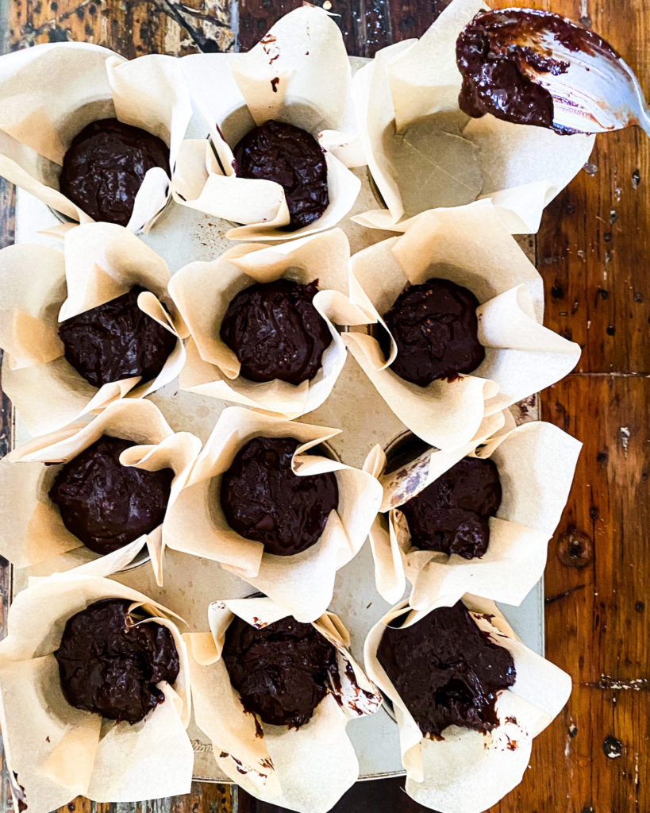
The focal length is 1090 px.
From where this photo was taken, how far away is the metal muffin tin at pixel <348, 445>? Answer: 0.529 metres.
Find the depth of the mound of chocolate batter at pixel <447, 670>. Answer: 0.524 metres.
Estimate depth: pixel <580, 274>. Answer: 0.565 metres.
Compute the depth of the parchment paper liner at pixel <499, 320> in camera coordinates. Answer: 0.488 metres.
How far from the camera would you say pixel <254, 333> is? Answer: 0.499 metres.
